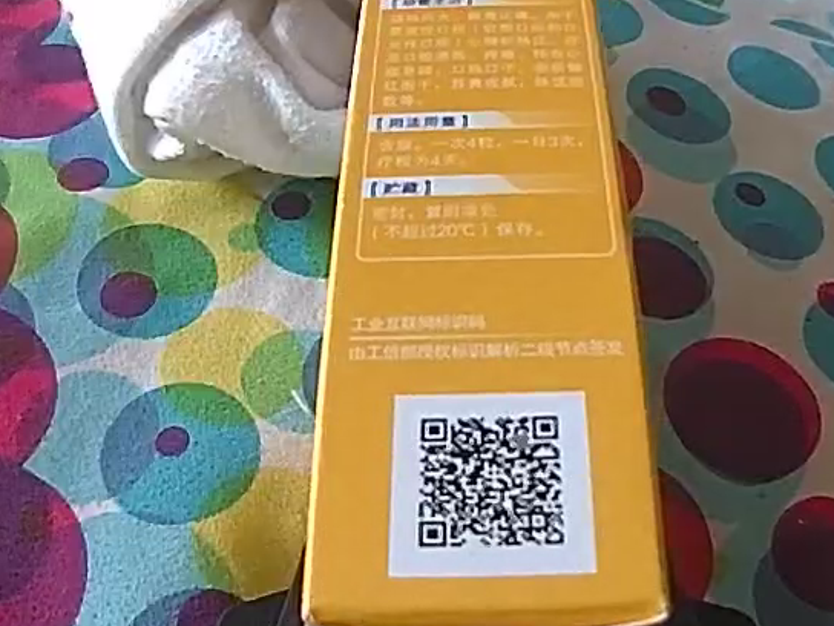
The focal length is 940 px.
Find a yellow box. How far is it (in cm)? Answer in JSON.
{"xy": [482, 510], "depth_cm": 7.7}
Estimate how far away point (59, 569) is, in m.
0.118
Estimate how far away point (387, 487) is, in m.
0.078
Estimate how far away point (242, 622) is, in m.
0.093
